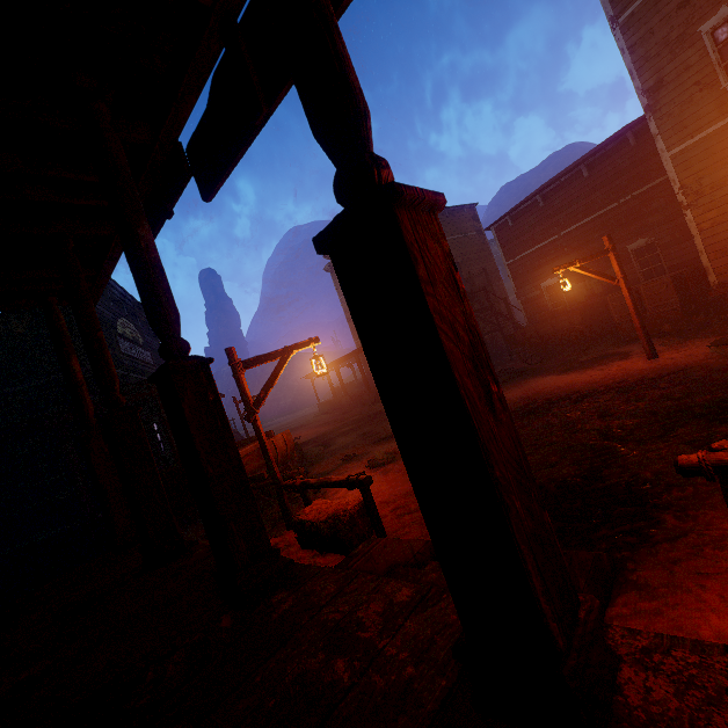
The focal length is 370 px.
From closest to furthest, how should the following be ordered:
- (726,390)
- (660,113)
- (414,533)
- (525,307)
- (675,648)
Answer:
1. (675,648)
2. (414,533)
3. (726,390)
4. (660,113)
5. (525,307)

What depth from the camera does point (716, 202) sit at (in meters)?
9.77

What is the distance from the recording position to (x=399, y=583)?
2.04m

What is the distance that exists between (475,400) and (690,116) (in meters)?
13.6

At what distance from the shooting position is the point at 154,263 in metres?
2.62

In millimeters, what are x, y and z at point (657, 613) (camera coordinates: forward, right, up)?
(2464, 1941, -1650)

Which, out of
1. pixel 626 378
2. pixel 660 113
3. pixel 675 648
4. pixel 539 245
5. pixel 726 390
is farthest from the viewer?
pixel 539 245

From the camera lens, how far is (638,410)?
20.7ft

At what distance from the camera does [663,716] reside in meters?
1.02

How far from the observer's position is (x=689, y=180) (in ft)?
33.2

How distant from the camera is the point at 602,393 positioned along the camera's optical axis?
810 cm

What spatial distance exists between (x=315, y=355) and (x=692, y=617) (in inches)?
219

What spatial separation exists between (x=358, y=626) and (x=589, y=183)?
18.0 m

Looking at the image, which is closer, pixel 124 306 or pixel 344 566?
pixel 344 566

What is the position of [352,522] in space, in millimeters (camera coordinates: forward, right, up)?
(4946, -144, -2106)

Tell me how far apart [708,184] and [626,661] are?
13226 millimetres

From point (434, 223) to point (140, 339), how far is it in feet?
62.9

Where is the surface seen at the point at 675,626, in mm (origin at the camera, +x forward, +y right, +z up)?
(2347, 1958, -1651)

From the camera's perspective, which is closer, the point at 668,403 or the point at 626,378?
the point at 668,403

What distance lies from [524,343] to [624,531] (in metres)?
14.2

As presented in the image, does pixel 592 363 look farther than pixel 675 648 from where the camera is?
Yes

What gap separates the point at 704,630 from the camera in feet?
7.30

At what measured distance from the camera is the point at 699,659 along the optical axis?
1.13 metres
